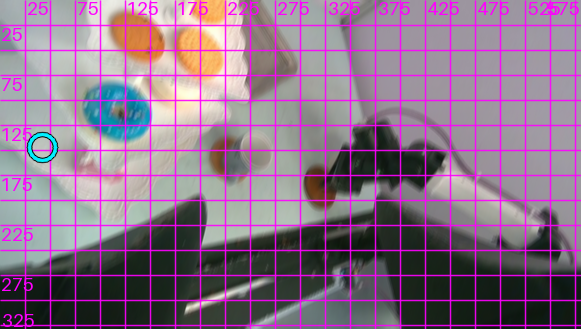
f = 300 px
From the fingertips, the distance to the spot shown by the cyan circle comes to 0.397 metres.
